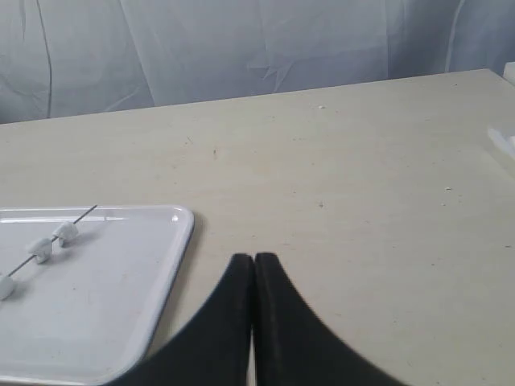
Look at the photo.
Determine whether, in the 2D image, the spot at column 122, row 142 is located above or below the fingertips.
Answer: above
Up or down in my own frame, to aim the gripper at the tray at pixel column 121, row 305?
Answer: down
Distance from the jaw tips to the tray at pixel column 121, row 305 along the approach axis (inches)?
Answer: roughly 7.0 inches
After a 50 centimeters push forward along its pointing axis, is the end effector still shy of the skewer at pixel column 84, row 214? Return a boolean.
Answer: false
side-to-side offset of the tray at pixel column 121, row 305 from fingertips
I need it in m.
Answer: 0.111 meters left
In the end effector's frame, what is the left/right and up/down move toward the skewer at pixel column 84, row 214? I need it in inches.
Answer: 7.3 inches left, then 4.8 inches down
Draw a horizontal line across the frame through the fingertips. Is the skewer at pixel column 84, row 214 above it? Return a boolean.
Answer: true
